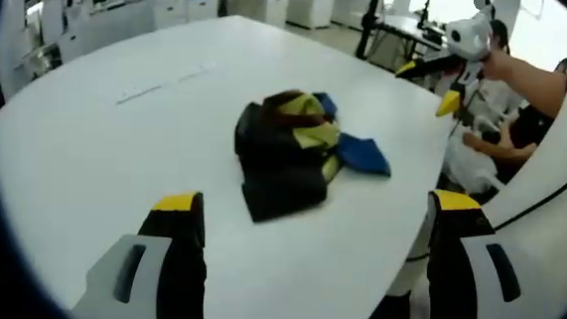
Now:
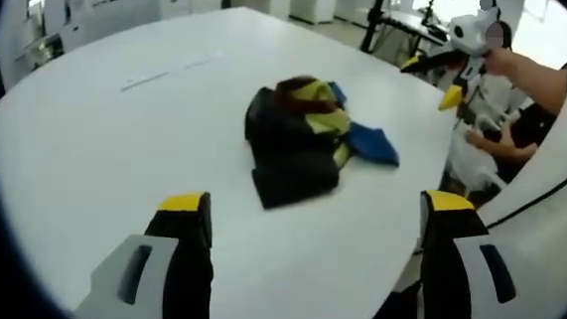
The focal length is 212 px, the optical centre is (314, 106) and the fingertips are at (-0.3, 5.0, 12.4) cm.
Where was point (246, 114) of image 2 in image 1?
[236, 129]
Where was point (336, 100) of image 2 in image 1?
[324, 113]
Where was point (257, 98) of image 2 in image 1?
[245, 114]
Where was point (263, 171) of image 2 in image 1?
[252, 186]
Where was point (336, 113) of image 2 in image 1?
[324, 127]
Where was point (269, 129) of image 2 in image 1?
[257, 144]
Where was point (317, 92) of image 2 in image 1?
[304, 107]
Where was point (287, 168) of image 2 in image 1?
[275, 182]
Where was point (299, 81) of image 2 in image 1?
[286, 96]
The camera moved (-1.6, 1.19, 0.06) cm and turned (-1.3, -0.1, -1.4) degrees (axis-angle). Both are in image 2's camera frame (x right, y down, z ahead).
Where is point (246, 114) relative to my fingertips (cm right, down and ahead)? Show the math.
In image 1: (236, 129)
Lens distortion: too large to triangulate
Depth by eye ≈ 28.8 cm
Right of the camera ≈ -9.5 cm
Down from the camera ≈ 1.1 cm
Offset = (right, down, depth) − fingertips = (-9.5, 1.1, 28.8) − (-0.3, 5.0, 12.4) = (-9.2, -3.9, 16.4) cm
Between the fingers? no
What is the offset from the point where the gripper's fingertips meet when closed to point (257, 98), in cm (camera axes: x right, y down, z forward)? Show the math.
In image 1: (245, 114)
Lens distortion: small
Corrected for the turn = (245, 114) rotated by (1.3, 0.1, 1.4) degrees = (245, 108)
Shift in x = 245 − 257 = -12 px
Pixels from centre = 245 − 314 = -69 px
Depth = (focal length × move right − pixels from centre × move ahead) / shift = (212 × (-1.6) − (-69) × 0.06) / (-12) = (-339.2 − (-4.14)) / (-12) = -335.06 / (-12) = 27.9 cm
Right of the camera = (x − centre x) × depth / focal length = (257 − 314) × 27.9 / 212 = -7.5 cm
Down from the camera = (y − centre y) × depth / focal length = (98 − 106) × 27.9 / 212 = -1.1 cm
Offset = (right, down, depth) − fingertips = (-7.5, -1.1, 27.9) − (-0.3, 5.0, 12.4) = (-7.2, -6.1, 15.5) cm
Between the fingers? no
